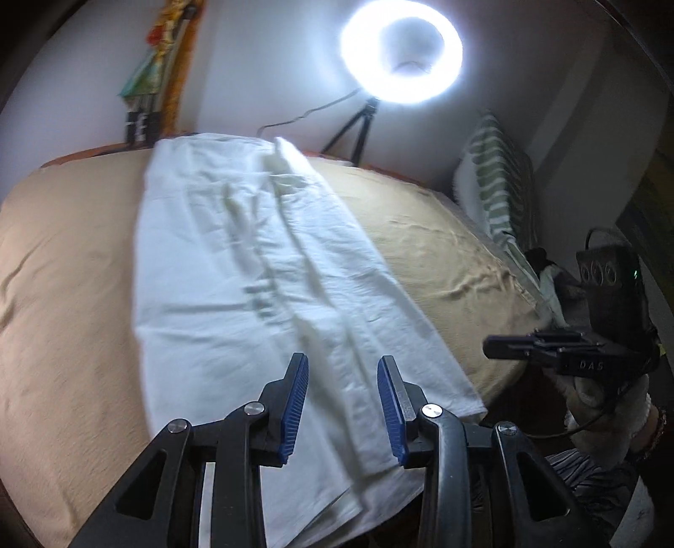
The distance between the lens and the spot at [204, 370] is 13 centimetres.
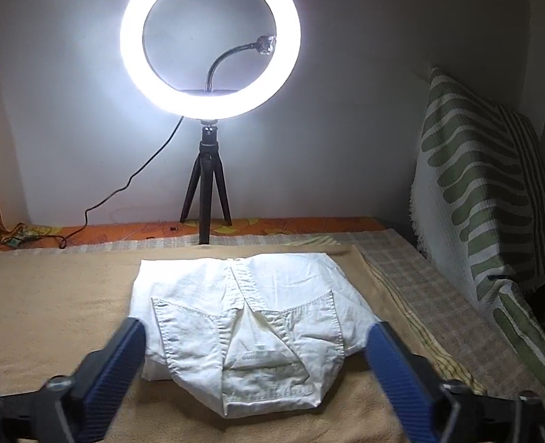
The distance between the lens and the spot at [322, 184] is 65 centimetres.
